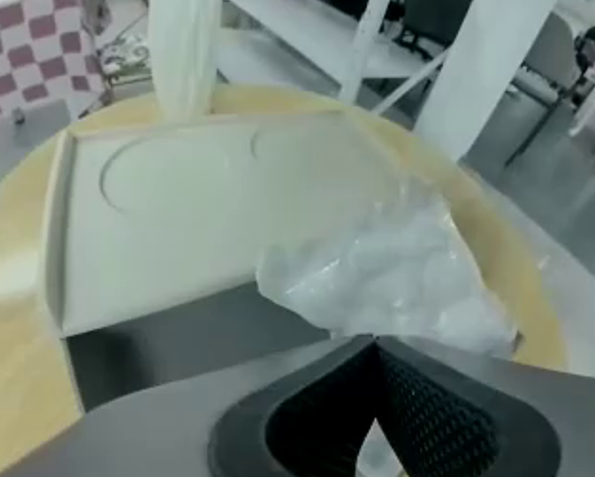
The spot at (139, 103) is farther from the camera than the lid near (227, 215) by 15.6 centimeters.
The photo places the spot at (259, 78) at a depth of 159.0 centimeters.
The camera depth at the spot at (312, 209) is 18.8 centimeters.
The distance of the spot at (485, 175) from the lid near (227, 215) is about 145.2 centimeters.
The camera sees the spot at (282, 225) at a depth of 17.8 centimeters.
Of the two, the spot at (215, 171) and the spot at (485, 175), the farther is the spot at (485, 175).
The camera depth at the spot at (177, 204) is 17.4 centimeters.
